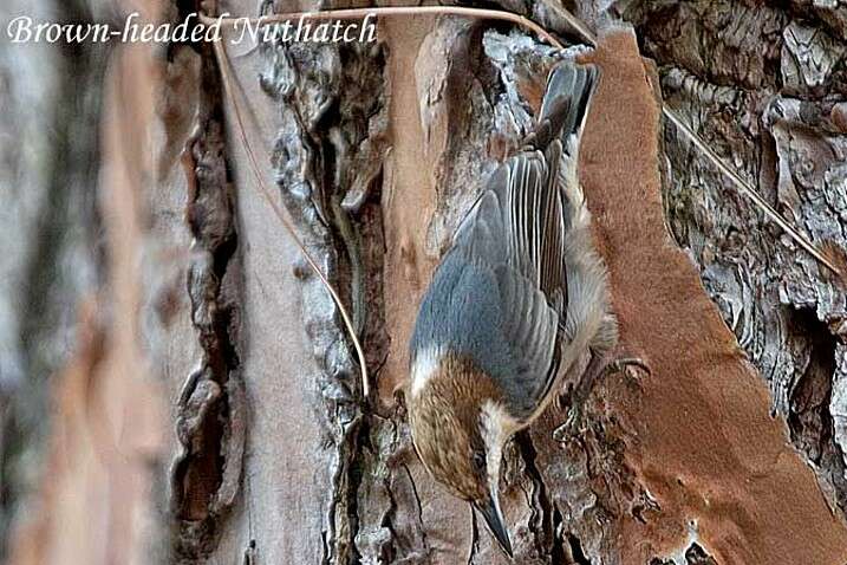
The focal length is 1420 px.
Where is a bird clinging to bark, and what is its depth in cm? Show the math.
Location: (509, 305)
Endpoints: (456, 493), (580, 64)
Span in pixels = √((580 - 456)² + (493 - 64)²) = 447 px
Actual span ≈ 8.8 cm
Distance from the camera = focal length × actual span / span in pixels = 1420 × 8.8 / 447 = 28.0 cm
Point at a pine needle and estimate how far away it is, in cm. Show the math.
Location: (280, 213)
Endpoints: (213, 43), (369, 394)
Span in pixels = √((369 - 213)² + (394 - 43)²) = 384 px
Actual span ≈ 8.3 cm
Distance from the camera = focal length × actual span / span in pixels = 1420 × 8.3 / 384 = 30.7 cm
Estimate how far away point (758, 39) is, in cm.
27.5
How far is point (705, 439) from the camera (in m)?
0.268
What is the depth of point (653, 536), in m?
0.273
